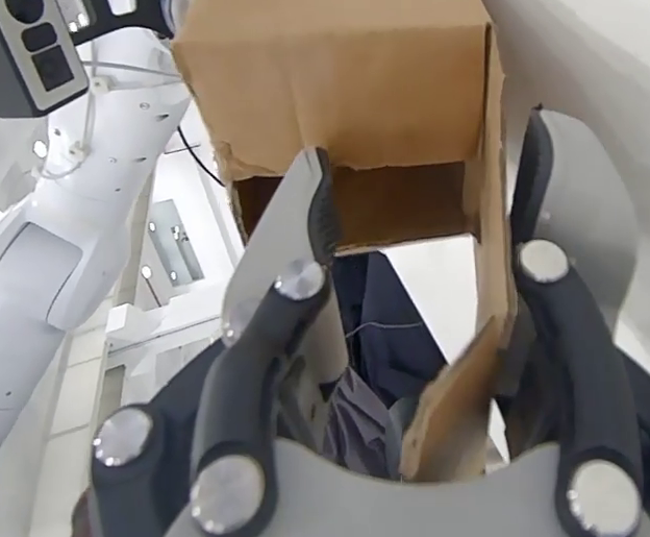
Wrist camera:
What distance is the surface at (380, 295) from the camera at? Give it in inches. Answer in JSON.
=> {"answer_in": 33.8}
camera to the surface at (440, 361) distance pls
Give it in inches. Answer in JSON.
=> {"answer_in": 33.1}
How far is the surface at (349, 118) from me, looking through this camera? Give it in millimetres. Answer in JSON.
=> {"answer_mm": 129}
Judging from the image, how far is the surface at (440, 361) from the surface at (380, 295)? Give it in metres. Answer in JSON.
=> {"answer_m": 0.144}
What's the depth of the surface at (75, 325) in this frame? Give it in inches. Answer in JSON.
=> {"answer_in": 21.1}
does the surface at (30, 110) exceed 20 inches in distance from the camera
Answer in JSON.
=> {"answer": false}
